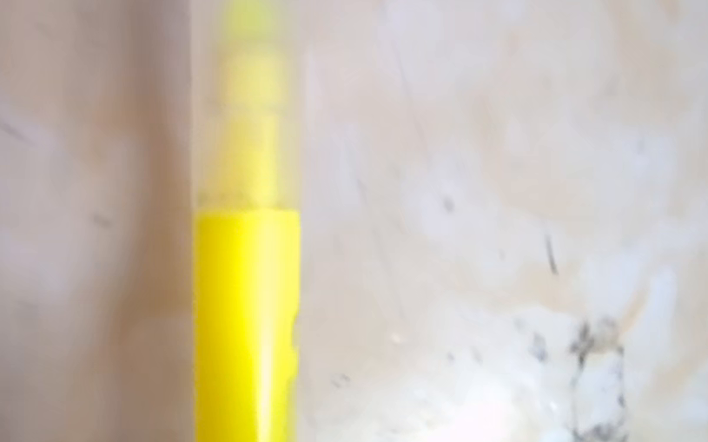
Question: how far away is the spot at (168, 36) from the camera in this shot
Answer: About 10.4 centimeters.

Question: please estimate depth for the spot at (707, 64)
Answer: About 14.3 centimeters.

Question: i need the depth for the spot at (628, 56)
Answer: About 13.6 centimeters.

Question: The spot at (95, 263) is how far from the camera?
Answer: About 9.6 centimeters.

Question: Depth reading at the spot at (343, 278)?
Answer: About 11.2 centimeters.

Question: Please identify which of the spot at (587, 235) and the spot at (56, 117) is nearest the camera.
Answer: The spot at (56, 117).

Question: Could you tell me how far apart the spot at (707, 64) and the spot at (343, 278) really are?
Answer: About 8.7 centimeters.

